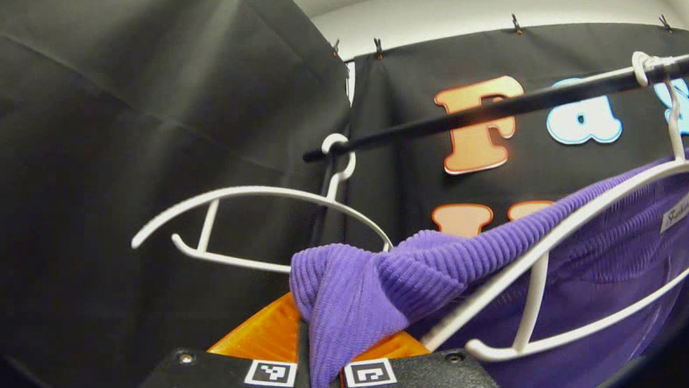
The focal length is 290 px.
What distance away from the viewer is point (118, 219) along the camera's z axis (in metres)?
0.310

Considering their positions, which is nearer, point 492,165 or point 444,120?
point 444,120

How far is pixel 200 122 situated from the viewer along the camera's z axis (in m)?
0.443

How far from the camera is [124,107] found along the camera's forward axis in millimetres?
302

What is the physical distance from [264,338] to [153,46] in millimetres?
503

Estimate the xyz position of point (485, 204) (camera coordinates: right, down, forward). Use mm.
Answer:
(374, 45, 683)

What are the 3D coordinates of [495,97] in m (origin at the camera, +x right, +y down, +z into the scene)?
(0.472, -0.313, 0.721)

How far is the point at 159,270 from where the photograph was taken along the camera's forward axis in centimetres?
37.3

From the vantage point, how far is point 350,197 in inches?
36.10

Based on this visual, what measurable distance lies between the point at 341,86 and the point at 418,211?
0.614 metres

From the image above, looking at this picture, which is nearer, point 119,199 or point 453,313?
point 453,313

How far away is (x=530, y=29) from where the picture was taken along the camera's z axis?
68.8 cm

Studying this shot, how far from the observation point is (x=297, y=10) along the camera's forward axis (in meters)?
0.734

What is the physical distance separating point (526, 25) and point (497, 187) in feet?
2.425

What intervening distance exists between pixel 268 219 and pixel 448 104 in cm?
65.8

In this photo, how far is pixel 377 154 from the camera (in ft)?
2.967

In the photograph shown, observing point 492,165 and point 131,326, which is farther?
point 492,165

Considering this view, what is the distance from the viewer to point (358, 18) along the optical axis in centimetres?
188.8

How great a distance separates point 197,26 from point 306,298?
578 mm

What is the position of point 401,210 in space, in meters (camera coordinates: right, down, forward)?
(0.169, 0.058, 0.827)

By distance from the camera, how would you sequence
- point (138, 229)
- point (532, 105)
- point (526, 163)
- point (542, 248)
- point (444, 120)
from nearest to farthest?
point (542, 248) → point (532, 105) → point (444, 120) → point (138, 229) → point (526, 163)

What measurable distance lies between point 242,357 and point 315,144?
0.767 metres

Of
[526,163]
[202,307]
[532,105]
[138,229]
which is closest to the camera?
[532,105]
